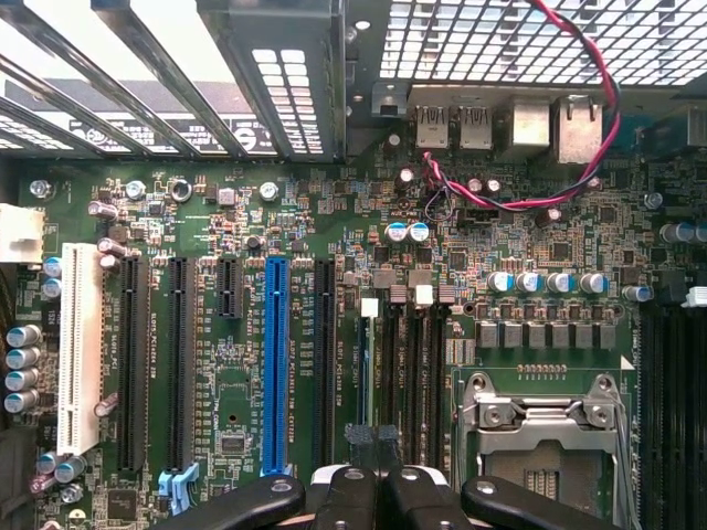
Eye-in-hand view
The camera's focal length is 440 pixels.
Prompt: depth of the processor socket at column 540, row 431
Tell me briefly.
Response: The distance between the lens and the processor socket at column 540, row 431 is 183 mm.

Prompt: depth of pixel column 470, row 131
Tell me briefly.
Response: The distance between the lens and pixel column 470, row 131 is 177 mm.

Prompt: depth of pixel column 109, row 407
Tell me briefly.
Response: The distance between the lens and pixel column 109, row 407 is 180 mm.

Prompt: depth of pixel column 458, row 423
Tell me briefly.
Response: The distance between the lens and pixel column 458, row 423 is 186 mm.

